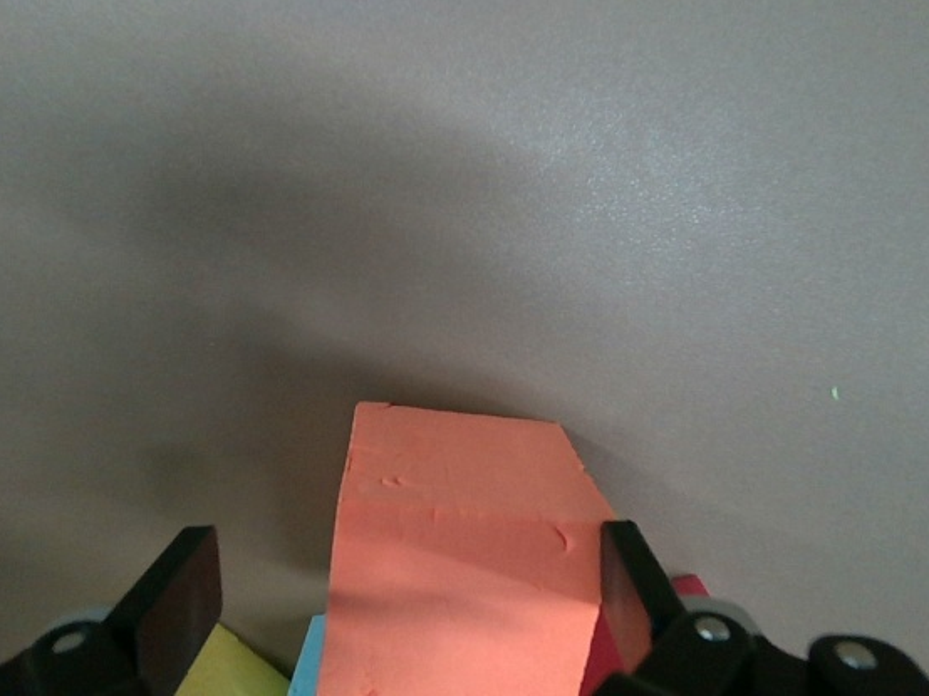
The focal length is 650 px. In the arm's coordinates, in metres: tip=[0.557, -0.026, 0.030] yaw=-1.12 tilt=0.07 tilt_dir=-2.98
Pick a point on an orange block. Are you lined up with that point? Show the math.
Orange block: at (467, 560)
Spot straight below the gripper: (410, 532)
Error right in the image: about 0.014 m
Error up in the image: about 0.008 m (measured in the arm's xy plane; from this camera angle, the point appears below the landing spot)
Image right, in the arm's axes = (cos(yaw), sin(yaw)) = (cos(-1.12), sin(-1.12)) = (0.436, -0.900)
Image up, in the arm's axes = (-sin(yaw), cos(yaw)) = (0.900, 0.436)
Move = error right * image right + error up * image up = 0.014 * (0.436, -0.900) + 0.008 * (0.900, 0.436) = (0.013, -0.009) m
Goal = tip + move = (0.557, -0.026) + (0.013, -0.009) = (0.570, -0.035) m
Length of the move = sqrt(0.013^2 + (-0.009)^2) = 0.016 m
Lined up (within 0.02 m)? 0.016 < 0.02, so yes
